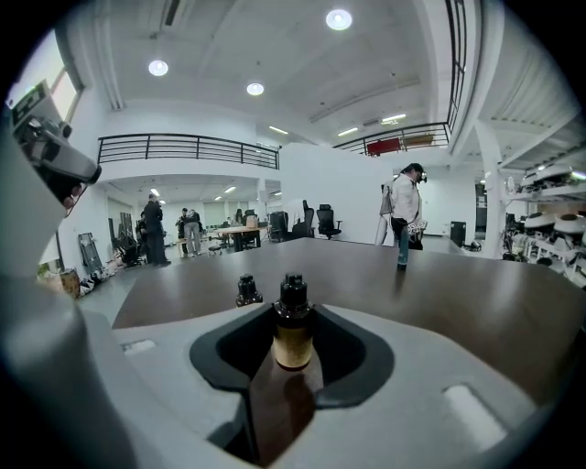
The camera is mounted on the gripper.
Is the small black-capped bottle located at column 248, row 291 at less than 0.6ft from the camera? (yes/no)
yes

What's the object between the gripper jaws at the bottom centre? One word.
Bottle

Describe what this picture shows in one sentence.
A wide-angle view from a gripper over a dark table with small bottles on it, in a large white workspace with people, office chairs and an upper level with railings.

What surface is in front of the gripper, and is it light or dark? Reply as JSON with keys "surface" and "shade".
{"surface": "table", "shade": "dark"}

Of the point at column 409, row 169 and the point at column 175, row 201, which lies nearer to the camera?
The point at column 409, row 169 is nearer the lens.

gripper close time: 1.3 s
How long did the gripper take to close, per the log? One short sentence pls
The gripper took 1.3 s to close.

